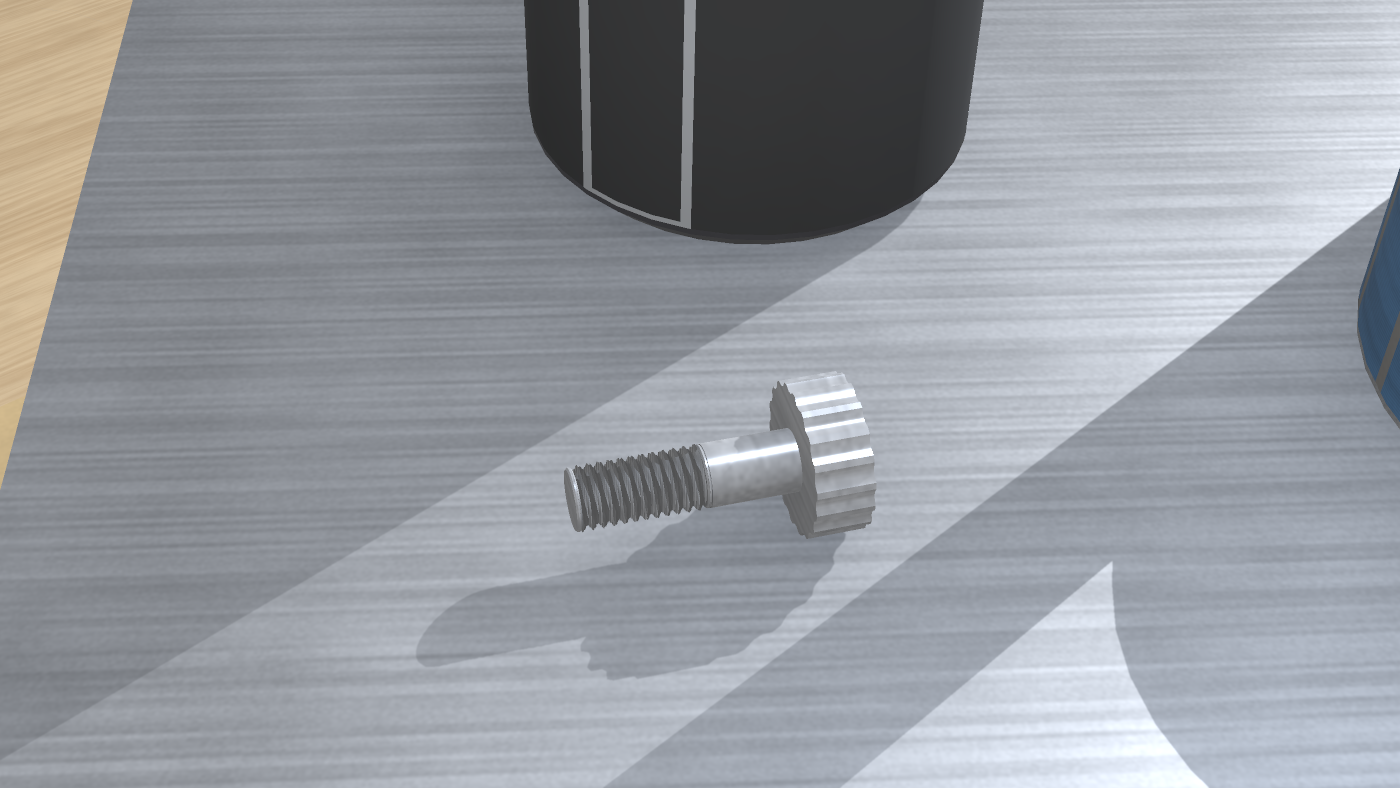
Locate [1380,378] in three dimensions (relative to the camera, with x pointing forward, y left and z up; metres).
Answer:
(0.255, -0.087, 0.002)

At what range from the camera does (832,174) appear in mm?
271

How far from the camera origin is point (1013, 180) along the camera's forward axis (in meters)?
0.295

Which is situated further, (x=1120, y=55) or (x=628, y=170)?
(x=1120, y=55)

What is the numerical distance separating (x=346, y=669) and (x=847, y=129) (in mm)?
99

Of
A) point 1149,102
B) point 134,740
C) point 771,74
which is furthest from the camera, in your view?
point 1149,102

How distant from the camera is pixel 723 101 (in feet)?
0.857

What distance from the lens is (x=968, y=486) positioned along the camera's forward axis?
24.9cm

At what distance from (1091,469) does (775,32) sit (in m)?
0.068

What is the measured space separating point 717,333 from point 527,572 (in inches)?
1.93

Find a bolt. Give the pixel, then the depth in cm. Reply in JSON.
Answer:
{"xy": [776, 462], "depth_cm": 23.4}

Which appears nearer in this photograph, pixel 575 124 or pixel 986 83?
pixel 575 124

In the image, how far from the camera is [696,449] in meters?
0.234

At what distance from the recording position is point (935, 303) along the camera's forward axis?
27.4 cm

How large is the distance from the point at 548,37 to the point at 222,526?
82mm

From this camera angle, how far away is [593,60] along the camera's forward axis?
0.267m

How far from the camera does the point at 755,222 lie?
0.902 feet

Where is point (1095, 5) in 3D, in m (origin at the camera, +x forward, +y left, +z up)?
(0.330, -0.066, 0.064)
